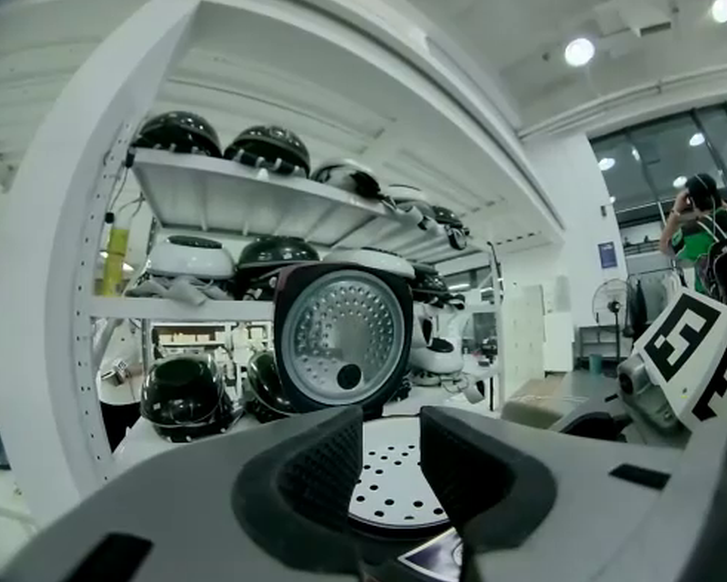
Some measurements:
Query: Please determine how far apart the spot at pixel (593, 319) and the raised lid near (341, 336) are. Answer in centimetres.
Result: Approx. 449.1 centimetres.
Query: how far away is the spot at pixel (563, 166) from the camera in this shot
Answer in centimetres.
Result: Approx. 306.8 centimetres.
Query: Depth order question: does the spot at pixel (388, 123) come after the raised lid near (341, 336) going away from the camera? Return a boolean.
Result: True
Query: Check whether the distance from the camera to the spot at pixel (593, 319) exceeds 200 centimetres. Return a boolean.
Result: True
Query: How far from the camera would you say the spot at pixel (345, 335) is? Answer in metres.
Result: Approx. 0.377 metres.
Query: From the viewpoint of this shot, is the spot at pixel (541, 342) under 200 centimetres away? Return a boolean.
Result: False
